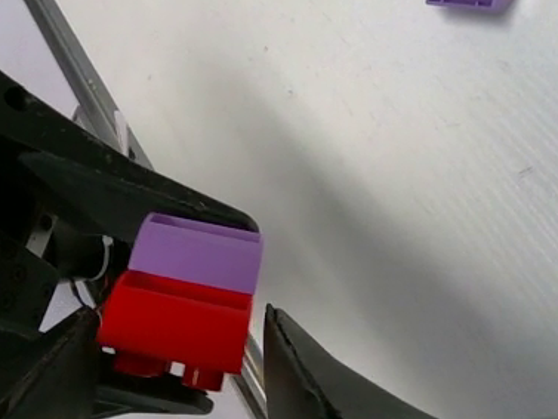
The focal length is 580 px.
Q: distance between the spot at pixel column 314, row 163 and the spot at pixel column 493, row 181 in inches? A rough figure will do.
4
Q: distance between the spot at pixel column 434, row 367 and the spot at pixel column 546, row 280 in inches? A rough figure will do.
3
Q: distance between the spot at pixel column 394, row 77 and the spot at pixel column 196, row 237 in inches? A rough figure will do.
8
